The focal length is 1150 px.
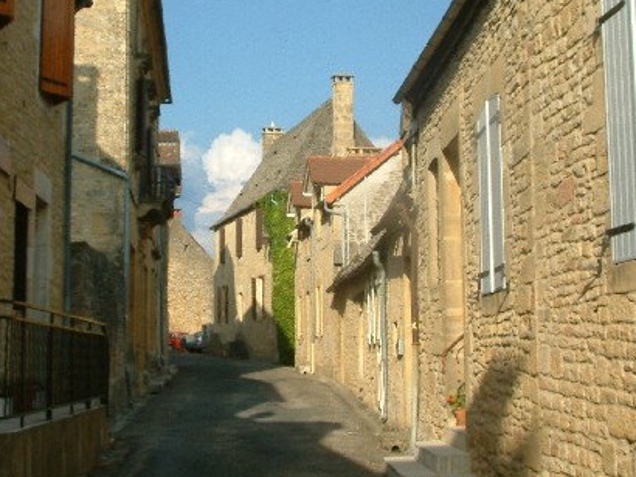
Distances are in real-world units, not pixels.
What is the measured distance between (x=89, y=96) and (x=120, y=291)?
3.71m

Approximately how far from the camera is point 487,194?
32.8 ft

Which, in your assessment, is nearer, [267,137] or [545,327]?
[545,327]

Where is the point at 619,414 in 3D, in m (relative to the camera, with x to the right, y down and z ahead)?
(1.73, 1.01, 6.70)

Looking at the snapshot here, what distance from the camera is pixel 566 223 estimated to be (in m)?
7.64

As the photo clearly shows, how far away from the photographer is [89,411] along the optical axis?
1204 cm

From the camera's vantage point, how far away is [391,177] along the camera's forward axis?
91.2 feet

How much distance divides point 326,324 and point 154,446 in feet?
49.6

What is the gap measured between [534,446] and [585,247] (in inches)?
72.3

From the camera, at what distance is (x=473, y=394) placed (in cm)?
1066

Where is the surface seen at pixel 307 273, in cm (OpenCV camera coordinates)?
(-30, 102, 3376)

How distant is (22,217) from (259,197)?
3086 cm

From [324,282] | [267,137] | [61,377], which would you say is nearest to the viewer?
[61,377]

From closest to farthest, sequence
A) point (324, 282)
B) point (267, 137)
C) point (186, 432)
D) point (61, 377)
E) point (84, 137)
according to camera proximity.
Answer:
point (61, 377), point (186, 432), point (84, 137), point (324, 282), point (267, 137)

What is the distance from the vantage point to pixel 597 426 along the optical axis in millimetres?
7074

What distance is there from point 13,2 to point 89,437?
15.1 ft

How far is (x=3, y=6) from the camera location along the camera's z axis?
388 inches

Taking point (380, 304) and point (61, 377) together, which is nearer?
point (61, 377)

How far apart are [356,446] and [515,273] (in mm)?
6403

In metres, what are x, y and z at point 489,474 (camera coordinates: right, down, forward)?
(1.43, 1.98, 9.76)

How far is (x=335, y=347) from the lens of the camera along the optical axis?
27.9 metres

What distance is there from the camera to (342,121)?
132 ft
